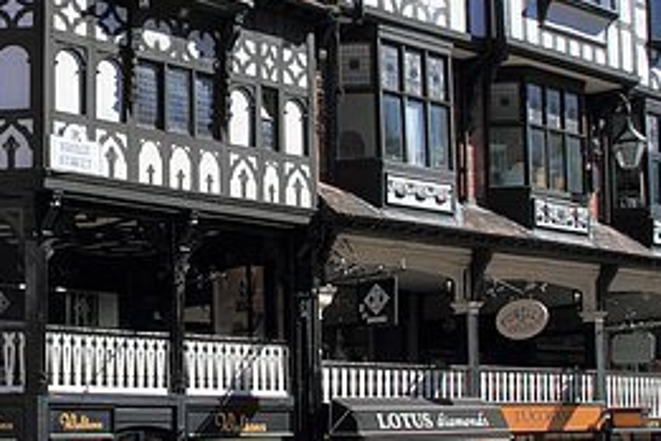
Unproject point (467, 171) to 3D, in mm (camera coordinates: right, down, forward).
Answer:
(2232, -816, 27617)

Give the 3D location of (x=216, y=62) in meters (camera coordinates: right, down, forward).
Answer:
(-1.60, -2.23, 23.42)

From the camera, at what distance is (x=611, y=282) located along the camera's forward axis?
29.8 m

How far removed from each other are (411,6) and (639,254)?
22.0 ft

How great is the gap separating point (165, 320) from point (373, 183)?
3723 millimetres

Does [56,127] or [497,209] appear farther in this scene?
[497,209]

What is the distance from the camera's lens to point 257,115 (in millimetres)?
23907

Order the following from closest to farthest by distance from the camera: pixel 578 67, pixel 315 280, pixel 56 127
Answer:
pixel 56 127
pixel 315 280
pixel 578 67

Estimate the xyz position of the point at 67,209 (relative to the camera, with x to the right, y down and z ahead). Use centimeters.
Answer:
(-341, -14, 2146)

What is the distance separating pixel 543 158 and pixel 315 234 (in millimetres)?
5873

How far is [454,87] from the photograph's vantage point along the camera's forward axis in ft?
90.1

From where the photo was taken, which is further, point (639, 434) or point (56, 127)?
point (639, 434)

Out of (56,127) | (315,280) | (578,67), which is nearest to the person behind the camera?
(56,127)

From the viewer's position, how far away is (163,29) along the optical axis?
22.7 m

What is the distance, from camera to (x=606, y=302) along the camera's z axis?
31.1m

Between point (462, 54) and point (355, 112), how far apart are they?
2.75 meters

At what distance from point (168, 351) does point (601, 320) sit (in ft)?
31.4

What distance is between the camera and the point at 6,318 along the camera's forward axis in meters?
23.2

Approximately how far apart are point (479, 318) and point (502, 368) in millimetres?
3226

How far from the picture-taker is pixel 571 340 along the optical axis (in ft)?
104

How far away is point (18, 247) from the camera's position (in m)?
23.3

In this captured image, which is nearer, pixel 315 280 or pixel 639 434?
pixel 315 280

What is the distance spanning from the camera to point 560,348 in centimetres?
3165
